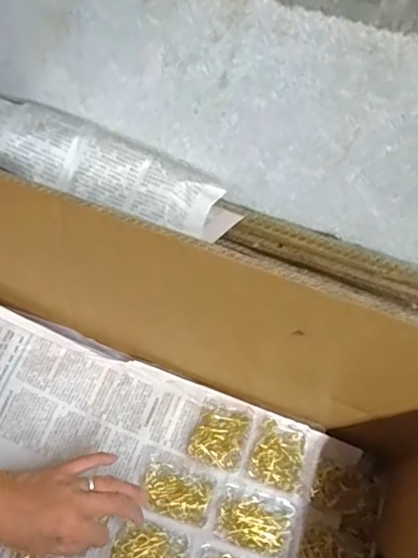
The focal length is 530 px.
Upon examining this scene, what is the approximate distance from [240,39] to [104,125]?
157mm

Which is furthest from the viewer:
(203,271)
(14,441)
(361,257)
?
(361,257)

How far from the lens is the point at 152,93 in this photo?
508 millimetres

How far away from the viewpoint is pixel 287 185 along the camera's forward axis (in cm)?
54.7

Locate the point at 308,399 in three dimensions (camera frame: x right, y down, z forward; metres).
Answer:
(0.097, 0.128, 0.565)

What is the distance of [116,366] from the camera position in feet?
1.935

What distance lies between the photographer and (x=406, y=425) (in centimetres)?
54.7

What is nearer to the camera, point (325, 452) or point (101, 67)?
point (101, 67)

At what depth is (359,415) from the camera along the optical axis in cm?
55.9

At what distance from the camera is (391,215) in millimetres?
540

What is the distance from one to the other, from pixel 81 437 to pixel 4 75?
371mm

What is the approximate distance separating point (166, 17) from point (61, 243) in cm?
19.4

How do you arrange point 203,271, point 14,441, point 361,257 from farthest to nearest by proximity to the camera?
point 361,257 → point 14,441 → point 203,271

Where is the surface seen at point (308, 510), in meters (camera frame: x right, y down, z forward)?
(0.100, 0.240, 0.543)

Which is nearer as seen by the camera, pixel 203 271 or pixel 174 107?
pixel 203 271

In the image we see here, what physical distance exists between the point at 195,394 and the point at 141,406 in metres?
0.062

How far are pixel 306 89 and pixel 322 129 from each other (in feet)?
0.121

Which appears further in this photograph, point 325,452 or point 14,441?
point 325,452

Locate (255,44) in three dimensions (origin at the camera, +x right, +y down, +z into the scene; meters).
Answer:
(0.026, -0.165, 0.455)

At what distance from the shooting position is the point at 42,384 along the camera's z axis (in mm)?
551

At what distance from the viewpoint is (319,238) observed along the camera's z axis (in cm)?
57.0

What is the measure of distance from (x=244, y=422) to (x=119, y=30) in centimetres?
38.3

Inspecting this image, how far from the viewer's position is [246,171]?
1.793 feet
